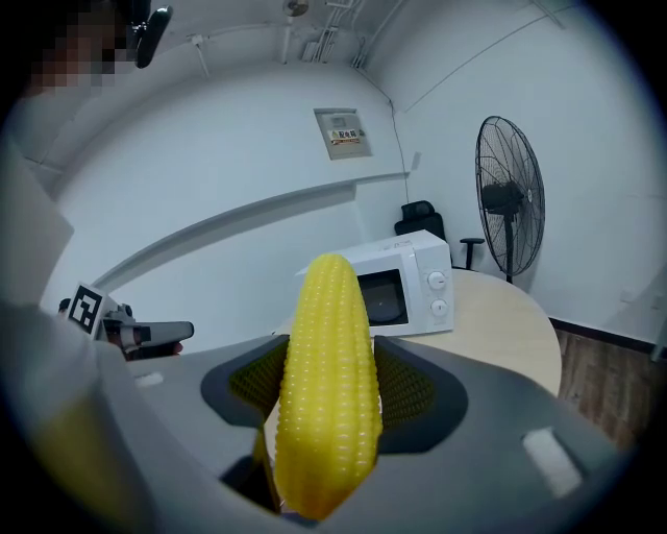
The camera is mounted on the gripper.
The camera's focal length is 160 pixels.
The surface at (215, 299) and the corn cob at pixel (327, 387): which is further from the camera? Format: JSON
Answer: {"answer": "surface at (215, 299)"}
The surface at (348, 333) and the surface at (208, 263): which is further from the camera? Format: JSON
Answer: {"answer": "surface at (208, 263)"}
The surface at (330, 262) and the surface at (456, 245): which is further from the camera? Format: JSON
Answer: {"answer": "surface at (456, 245)"}
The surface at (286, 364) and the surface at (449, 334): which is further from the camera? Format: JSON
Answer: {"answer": "surface at (449, 334)"}
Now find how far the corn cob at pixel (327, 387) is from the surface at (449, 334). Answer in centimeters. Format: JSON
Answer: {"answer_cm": 45.4}
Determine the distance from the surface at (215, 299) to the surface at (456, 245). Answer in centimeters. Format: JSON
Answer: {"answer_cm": 221.6}
